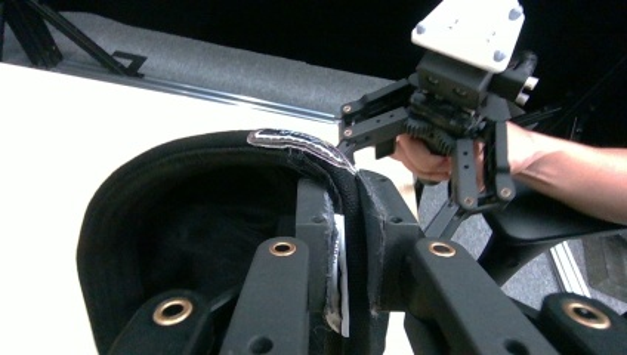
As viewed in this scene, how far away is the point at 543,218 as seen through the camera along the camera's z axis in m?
0.361

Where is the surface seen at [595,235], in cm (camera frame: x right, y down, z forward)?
(32.4, 6.8, 36.4)

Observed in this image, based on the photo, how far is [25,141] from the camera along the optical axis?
1.079 feet

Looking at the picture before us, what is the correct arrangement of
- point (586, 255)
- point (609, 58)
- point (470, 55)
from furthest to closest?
point (586, 255), point (609, 58), point (470, 55)

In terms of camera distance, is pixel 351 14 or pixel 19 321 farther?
pixel 351 14

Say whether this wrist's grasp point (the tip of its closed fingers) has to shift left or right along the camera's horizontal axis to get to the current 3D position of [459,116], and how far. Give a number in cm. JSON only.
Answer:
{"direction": "right", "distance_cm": 8.9}

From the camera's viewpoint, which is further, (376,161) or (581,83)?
(581,83)

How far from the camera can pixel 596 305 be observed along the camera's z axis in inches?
2.24

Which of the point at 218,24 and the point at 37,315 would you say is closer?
the point at 37,315

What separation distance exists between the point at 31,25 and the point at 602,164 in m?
1.612

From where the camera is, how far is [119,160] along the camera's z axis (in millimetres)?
336

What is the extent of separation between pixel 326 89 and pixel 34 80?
1078 mm

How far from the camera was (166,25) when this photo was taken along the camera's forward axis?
1.367 metres

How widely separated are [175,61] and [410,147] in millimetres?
1387

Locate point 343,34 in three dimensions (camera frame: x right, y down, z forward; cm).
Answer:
(12.0, -53.5, 120.2)

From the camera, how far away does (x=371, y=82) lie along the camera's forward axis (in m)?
1.415

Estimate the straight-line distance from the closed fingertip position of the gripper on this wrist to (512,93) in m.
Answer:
0.156

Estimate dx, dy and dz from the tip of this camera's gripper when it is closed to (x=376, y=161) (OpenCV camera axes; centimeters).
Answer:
(7.0, -2.5, 29.0)

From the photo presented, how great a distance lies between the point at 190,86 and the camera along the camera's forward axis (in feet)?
4.240

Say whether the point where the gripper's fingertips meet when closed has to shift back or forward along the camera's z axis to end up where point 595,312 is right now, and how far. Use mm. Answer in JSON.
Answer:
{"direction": "back", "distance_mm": 57}

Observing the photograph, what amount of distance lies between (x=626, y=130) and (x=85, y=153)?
4.698 feet

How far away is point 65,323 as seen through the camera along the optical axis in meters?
0.239

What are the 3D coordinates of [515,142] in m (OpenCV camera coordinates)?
(0.184, -0.031, 0.288)

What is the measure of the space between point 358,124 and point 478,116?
8.0 centimetres

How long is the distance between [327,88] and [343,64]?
0.384 feet

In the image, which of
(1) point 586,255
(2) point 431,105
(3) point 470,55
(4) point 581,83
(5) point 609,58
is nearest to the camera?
(3) point 470,55

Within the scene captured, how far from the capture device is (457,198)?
0.191 m
